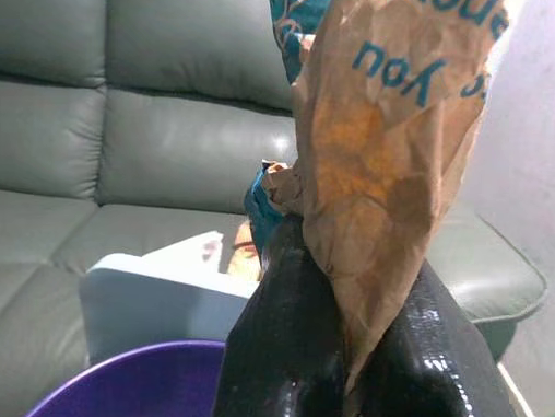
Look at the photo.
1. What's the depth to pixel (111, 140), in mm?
1002 mm
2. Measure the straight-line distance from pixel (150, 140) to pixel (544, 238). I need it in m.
0.957 m
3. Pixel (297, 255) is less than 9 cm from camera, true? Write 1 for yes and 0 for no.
1
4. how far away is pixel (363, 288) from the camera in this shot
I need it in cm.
6.0 cm
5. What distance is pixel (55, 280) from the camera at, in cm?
75.8 cm
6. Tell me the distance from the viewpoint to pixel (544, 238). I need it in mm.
1052 mm
